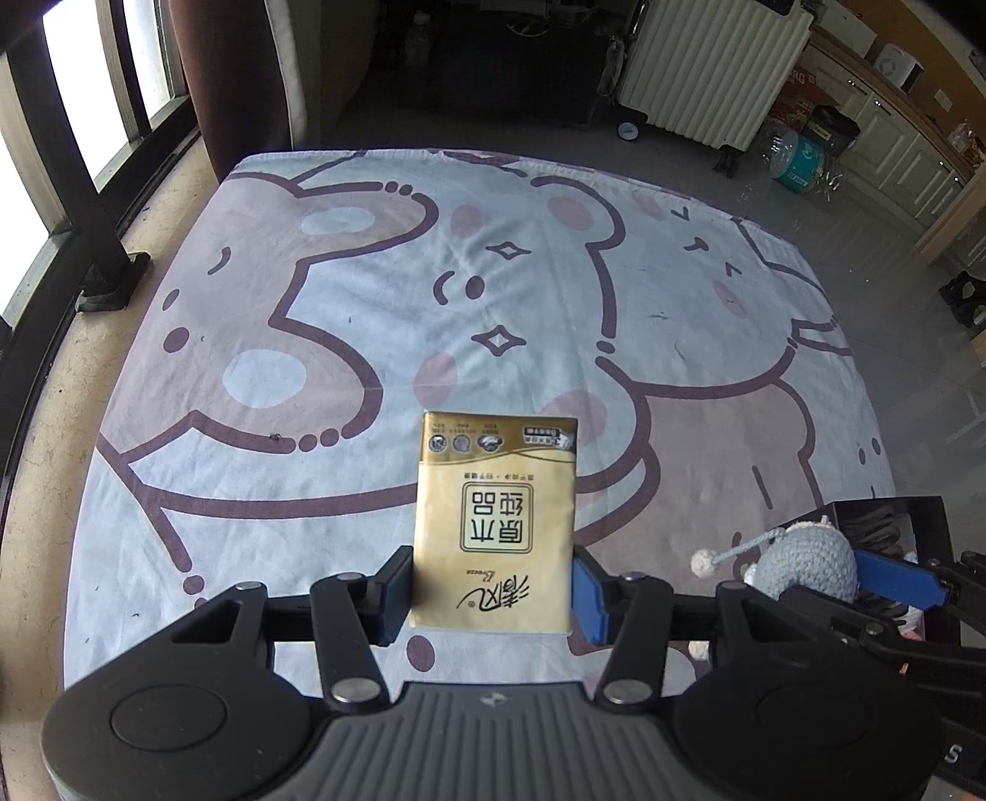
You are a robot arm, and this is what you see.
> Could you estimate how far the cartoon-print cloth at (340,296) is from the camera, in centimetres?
roughly 32.1 centimetres
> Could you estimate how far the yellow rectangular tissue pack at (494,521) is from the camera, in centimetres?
roughly 14.4 centimetres
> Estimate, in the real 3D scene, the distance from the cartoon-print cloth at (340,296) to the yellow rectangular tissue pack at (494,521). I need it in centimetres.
roughly 25.3 centimetres
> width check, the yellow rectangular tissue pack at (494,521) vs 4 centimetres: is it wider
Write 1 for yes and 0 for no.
1
